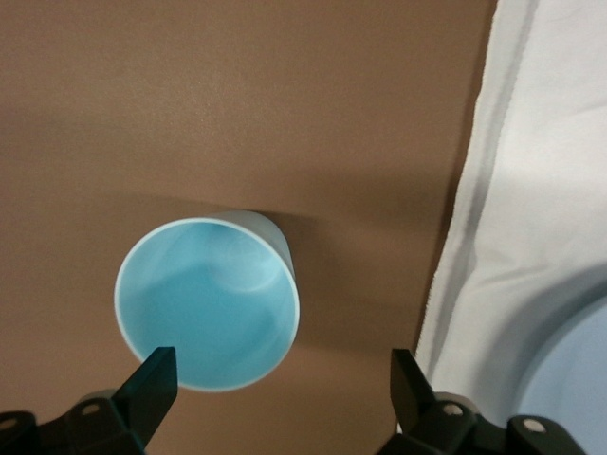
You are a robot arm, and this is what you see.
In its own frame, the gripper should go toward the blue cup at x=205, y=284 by 0.05 metres left and 0.02 metres up.
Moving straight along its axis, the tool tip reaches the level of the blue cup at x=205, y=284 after 0.06 metres.
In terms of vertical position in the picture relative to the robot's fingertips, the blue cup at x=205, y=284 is further up.
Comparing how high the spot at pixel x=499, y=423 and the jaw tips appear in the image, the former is lower.
